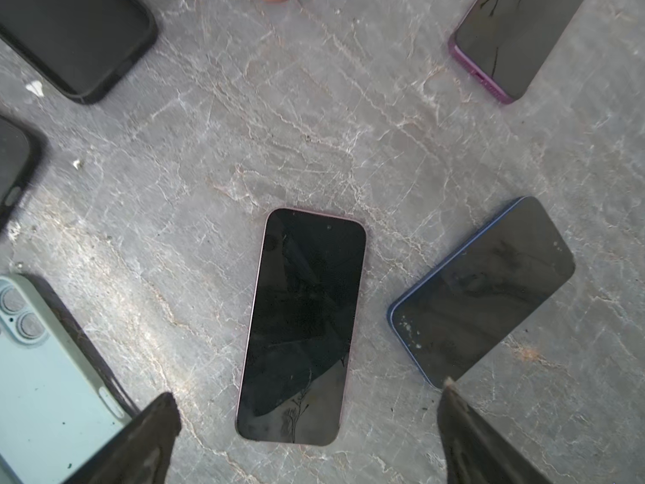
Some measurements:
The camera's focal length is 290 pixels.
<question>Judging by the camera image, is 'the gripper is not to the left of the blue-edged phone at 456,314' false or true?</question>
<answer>false</answer>
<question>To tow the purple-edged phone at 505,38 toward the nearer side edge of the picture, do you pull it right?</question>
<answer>yes</answer>
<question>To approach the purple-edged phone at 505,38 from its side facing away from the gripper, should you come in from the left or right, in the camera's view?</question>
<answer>right</answer>
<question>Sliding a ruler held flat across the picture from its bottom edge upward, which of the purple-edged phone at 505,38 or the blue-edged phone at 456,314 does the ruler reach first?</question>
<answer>the blue-edged phone</answer>
